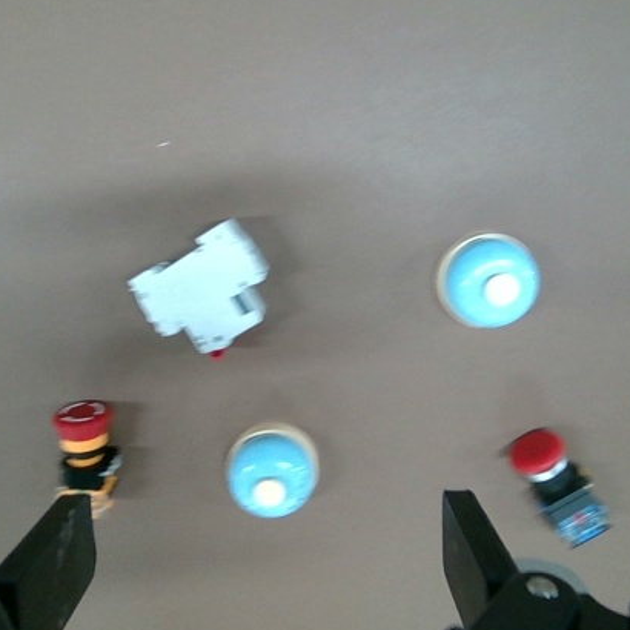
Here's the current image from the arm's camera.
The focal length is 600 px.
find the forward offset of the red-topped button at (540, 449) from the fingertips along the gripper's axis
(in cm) 23.5 cm
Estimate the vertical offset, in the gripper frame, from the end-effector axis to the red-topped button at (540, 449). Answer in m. down: 0.080 m
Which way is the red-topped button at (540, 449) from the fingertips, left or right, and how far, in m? right: 0.174 m
